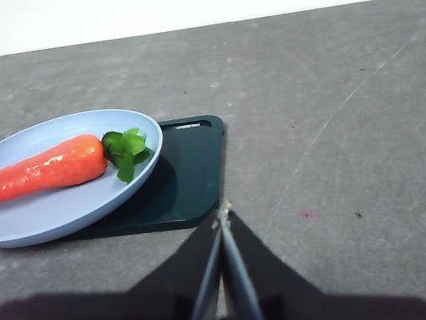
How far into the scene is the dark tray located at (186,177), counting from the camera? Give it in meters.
~0.347m.
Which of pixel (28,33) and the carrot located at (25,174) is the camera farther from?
Pixel (28,33).
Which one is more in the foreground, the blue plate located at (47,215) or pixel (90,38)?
The blue plate located at (47,215).
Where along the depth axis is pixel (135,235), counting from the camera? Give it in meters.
~0.306m.
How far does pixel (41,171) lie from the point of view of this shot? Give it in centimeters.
~33.3cm.
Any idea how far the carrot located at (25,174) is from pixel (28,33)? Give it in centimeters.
~56.4cm.
